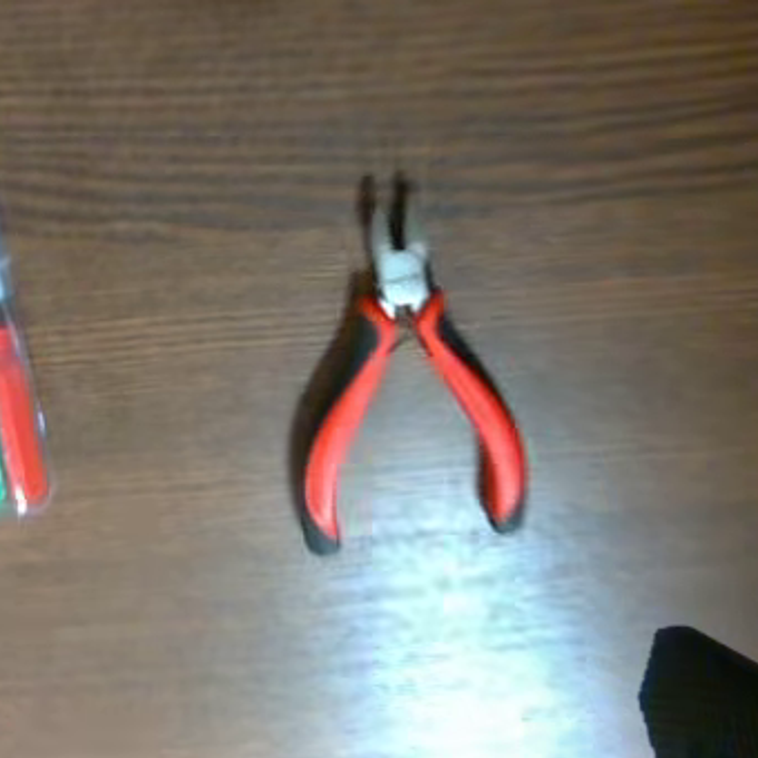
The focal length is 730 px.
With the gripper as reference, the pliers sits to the right.
